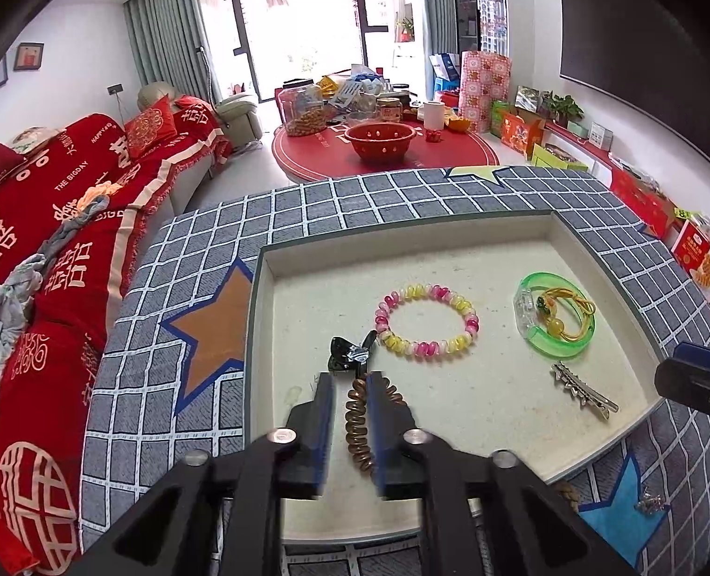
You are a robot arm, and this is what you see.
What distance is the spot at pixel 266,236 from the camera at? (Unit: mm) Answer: 299
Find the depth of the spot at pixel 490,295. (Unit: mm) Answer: 212
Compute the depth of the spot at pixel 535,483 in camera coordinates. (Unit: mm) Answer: 50
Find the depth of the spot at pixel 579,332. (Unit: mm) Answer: 166
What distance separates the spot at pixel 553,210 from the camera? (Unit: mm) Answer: 237
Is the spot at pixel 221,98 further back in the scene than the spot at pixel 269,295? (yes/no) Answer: yes
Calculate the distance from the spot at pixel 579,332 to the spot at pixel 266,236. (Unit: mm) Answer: 309
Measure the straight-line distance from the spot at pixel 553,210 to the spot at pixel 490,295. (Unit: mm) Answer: 133
